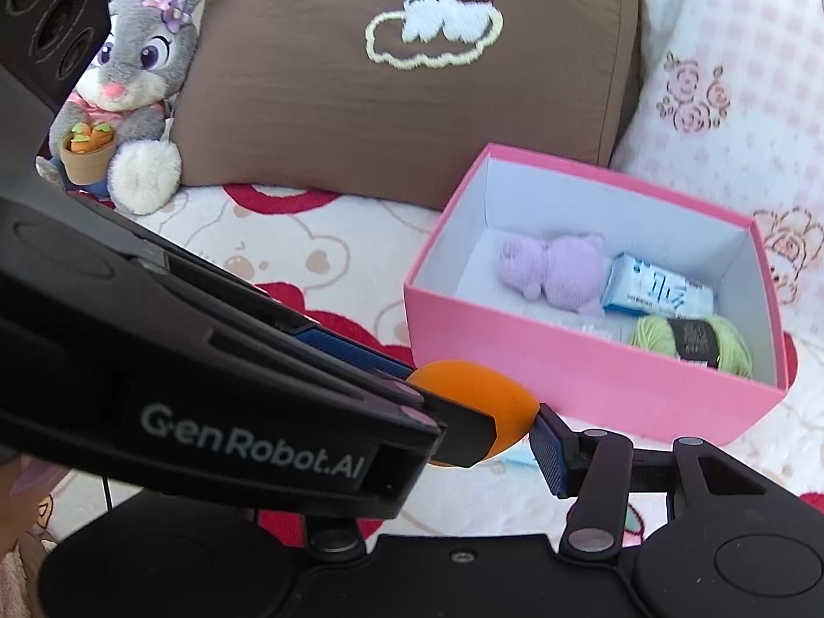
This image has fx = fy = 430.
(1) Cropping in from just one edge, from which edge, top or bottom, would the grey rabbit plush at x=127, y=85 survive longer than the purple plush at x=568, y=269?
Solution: bottom
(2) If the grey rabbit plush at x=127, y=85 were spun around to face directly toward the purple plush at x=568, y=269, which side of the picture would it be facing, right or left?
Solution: right
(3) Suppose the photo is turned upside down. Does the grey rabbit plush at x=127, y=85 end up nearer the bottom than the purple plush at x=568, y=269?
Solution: yes
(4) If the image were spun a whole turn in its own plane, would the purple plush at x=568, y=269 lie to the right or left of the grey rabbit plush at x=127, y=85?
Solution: right
